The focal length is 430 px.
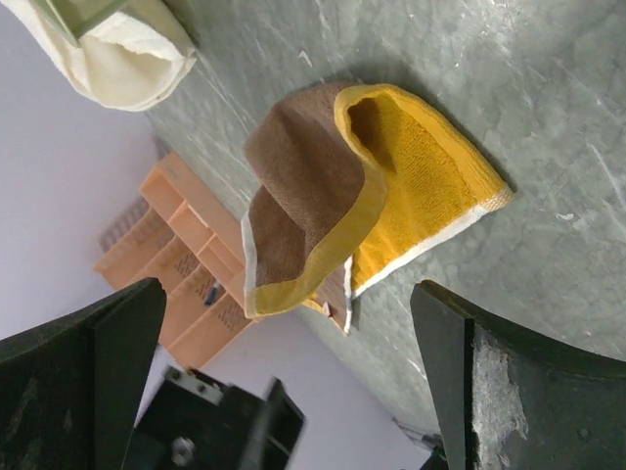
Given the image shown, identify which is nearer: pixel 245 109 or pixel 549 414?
pixel 549 414

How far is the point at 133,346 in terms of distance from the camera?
119 millimetres

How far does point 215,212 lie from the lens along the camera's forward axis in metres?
0.739

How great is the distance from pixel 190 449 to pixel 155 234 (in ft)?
2.476

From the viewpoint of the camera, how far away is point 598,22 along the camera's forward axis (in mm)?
105

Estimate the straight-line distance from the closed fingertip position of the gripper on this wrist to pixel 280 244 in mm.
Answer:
70

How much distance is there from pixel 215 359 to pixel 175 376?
725 millimetres

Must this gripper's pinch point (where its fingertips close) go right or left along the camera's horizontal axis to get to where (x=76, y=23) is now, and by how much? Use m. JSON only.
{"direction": "left", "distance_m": 0.104}

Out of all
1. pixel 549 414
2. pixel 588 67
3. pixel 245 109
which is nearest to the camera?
pixel 549 414

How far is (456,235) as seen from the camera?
8.82 inches

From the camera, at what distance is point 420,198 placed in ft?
0.689

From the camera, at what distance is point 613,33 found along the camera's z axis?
104mm

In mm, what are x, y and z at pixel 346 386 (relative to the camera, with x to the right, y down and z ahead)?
(77, 345, 971)

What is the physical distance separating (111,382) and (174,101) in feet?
1.480

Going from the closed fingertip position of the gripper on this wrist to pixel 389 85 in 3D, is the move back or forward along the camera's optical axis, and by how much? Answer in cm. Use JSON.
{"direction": "forward", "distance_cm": 1.9}

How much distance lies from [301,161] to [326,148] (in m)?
0.015

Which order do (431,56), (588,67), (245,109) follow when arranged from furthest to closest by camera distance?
(245,109)
(431,56)
(588,67)

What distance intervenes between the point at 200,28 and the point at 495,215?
23.5 cm

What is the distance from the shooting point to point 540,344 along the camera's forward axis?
8.3 cm

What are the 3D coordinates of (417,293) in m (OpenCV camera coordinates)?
(0.034, 0.019, 0.140)

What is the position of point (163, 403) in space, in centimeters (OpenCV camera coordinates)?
(-10.4, 11.7, 29.2)

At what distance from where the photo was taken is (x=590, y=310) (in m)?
0.183

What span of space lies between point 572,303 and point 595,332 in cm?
1.7

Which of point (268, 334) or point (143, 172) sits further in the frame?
point (268, 334)

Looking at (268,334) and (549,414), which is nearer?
(549,414)

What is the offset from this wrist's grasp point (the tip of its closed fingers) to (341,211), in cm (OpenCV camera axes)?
(2.3, -2.9, 5.4)

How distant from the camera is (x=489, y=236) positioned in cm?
20.2
